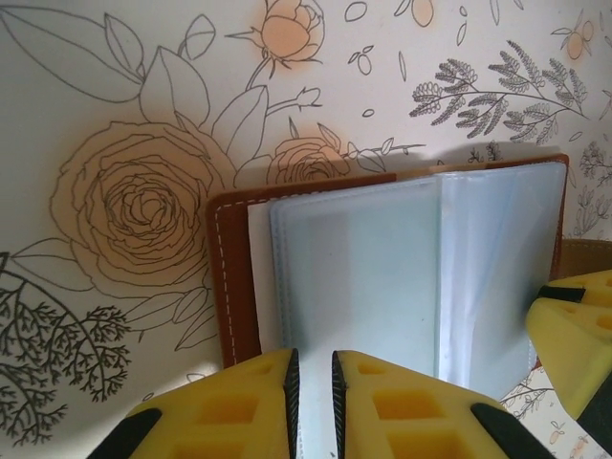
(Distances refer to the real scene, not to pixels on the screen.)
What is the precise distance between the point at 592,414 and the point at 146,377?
0.468 feet

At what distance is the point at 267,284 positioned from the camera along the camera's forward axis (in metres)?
0.095

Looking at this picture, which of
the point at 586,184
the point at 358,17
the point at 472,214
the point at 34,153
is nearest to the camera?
the point at 34,153

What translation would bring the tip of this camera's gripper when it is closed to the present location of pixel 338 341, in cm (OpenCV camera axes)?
(0.7, -0.2, 1.3)

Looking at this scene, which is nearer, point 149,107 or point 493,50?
point 149,107

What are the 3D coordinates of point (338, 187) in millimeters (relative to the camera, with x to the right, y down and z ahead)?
(8, -12, 108)

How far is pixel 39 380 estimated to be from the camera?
0.263 feet

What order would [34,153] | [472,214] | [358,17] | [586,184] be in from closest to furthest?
[34,153]
[358,17]
[472,214]
[586,184]

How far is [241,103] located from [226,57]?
0.036 ft

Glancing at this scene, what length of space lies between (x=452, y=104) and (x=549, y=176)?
56 millimetres

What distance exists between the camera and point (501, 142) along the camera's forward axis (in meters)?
0.144

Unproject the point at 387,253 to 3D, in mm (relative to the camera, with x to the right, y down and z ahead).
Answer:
(23, 7, 111)

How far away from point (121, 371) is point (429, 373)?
98 millimetres

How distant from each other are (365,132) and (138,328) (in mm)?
81

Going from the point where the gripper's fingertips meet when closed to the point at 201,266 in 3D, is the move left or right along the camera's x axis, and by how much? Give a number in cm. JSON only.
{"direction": "left", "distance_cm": 2.9}

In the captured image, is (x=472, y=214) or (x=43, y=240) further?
(x=472, y=214)

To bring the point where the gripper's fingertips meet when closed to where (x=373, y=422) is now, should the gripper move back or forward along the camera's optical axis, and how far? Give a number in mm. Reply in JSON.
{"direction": "back", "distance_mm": 35}

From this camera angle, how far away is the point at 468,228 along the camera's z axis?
5.07 inches

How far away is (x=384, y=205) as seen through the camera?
0.107 m

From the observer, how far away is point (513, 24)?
13.6 centimetres

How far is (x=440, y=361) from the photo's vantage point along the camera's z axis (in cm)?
13.3

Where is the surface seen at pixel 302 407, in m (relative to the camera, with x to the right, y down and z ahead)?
(-0.002, 0.051, 0.107)

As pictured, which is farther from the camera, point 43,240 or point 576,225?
point 576,225

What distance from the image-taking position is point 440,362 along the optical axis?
0.436 feet

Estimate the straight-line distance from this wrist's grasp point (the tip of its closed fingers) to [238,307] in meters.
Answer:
0.025

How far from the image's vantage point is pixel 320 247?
3.91 inches

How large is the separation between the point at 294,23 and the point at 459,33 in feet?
0.204
